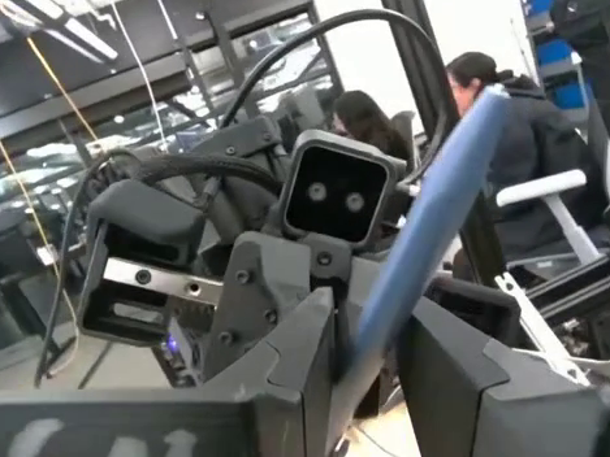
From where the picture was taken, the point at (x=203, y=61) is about thirteen feet away.
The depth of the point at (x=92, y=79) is thirteen feet.
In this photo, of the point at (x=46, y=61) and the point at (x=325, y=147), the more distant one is the point at (x=46, y=61).
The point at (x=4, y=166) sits thirteen feet from the camera.
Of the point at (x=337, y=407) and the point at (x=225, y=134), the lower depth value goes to the point at (x=337, y=407).
